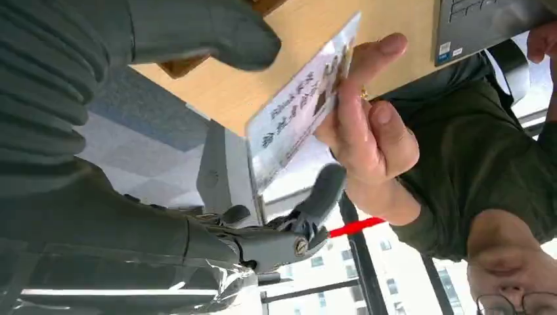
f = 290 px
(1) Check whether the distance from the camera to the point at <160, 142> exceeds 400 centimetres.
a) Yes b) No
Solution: b) No
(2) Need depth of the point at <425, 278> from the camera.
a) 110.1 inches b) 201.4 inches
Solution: a) 110.1 inches
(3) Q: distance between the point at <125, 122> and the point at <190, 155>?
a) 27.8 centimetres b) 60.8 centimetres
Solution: b) 60.8 centimetres
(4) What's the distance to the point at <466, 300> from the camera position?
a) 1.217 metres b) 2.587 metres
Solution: b) 2.587 metres
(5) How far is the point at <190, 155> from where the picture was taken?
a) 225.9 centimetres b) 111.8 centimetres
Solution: a) 225.9 centimetres
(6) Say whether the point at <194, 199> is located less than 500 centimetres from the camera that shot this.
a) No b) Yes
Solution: b) Yes
